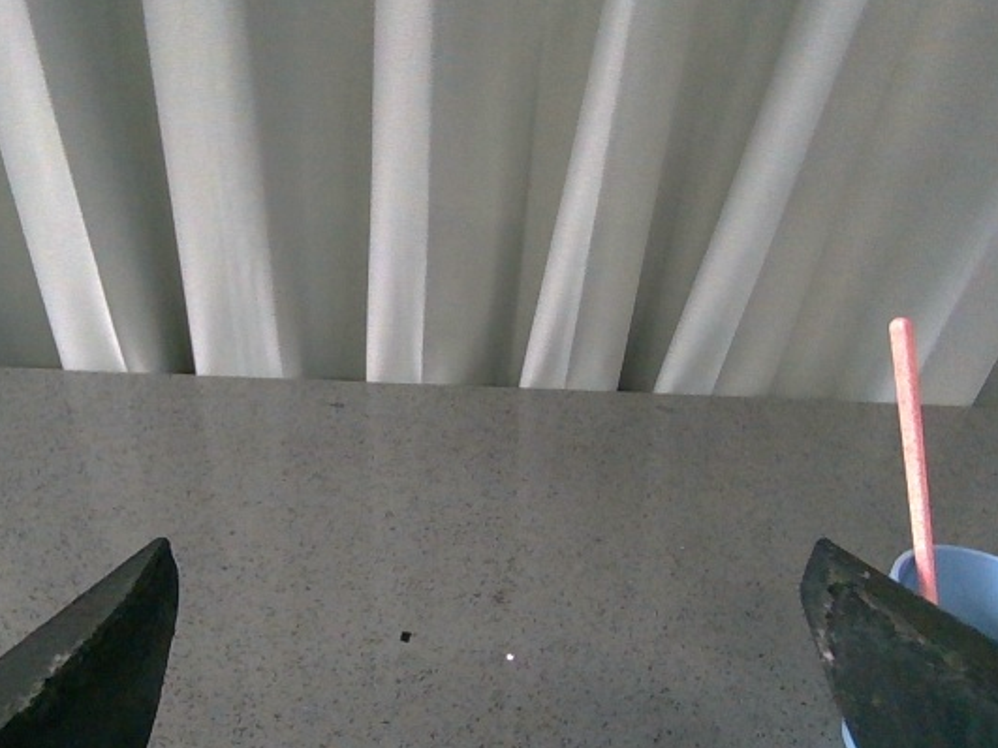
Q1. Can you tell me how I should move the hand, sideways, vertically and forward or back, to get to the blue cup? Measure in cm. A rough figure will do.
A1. 25 right, then 17 down, then 18 forward

